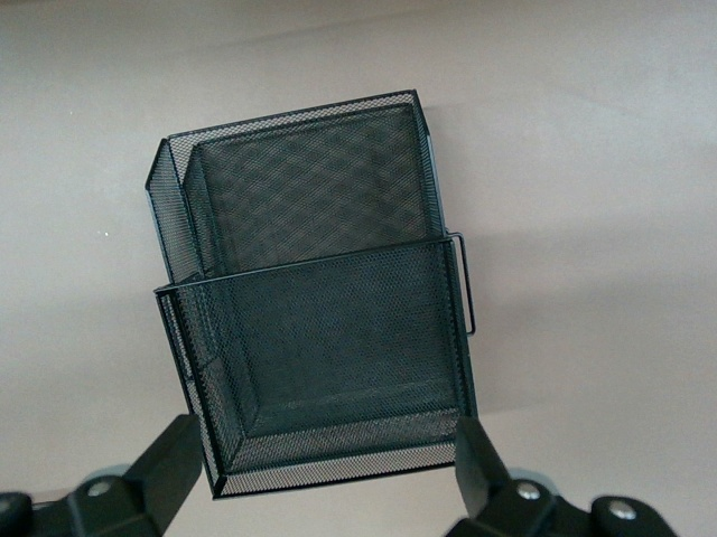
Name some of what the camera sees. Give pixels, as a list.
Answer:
- two-tier mesh basket (325, 336)

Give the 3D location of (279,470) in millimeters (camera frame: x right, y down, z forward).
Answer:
(-76, 187, 402)

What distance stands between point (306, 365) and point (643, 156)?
44.7 cm

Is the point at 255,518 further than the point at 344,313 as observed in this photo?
Yes

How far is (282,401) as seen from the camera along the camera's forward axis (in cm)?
52.7

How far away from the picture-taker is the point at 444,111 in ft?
1.534

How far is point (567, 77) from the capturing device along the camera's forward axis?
458mm

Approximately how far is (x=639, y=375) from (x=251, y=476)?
0.454 meters

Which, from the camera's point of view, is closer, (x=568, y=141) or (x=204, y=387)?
(x=204, y=387)

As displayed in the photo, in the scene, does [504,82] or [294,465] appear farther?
[504,82]

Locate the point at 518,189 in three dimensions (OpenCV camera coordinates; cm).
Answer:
(17.4, -9.0, 48.0)

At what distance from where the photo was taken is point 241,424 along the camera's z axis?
1.554 ft

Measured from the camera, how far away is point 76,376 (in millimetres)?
533

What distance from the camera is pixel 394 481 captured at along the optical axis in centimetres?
54.7

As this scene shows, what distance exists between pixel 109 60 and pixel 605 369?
66.6cm

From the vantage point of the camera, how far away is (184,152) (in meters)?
0.446

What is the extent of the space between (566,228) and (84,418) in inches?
24.78

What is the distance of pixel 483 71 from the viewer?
1.506 ft
